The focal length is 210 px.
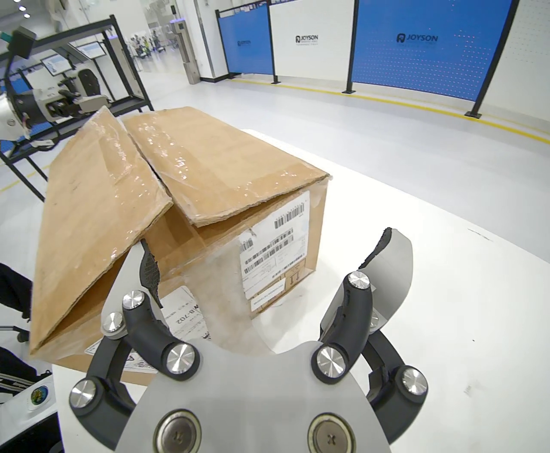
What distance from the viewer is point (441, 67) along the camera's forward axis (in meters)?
1.882

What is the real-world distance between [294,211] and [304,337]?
154mm

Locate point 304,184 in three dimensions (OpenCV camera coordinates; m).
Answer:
(0.030, -0.029, 0.164)

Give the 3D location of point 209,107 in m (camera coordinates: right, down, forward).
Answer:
(-0.823, -1.641, 2.938)

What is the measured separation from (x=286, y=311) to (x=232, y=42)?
4.860 metres

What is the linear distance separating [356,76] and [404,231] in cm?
308.8

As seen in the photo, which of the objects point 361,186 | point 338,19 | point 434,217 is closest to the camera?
point 434,217

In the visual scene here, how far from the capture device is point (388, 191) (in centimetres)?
37.8

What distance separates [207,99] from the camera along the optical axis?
10.534 feet

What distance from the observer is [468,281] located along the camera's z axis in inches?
9.72

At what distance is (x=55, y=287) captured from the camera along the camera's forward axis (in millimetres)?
126

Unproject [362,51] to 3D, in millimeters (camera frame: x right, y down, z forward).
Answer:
(1170, -2042, 2326)

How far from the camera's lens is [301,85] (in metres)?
3.164

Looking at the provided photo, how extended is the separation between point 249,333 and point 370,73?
321.0 centimetres

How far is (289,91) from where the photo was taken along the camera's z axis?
2.996 m

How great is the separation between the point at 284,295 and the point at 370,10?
317.9 cm

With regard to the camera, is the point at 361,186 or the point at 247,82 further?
the point at 247,82

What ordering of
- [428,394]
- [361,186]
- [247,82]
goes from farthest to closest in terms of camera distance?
[247,82]
[361,186]
[428,394]

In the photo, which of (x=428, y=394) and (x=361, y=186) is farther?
(x=361, y=186)

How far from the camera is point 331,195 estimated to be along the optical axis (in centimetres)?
39.0

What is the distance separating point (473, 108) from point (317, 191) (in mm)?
2914

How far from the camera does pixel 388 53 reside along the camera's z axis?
2.155 meters

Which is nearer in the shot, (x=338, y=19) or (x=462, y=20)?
(x=462, y=20)
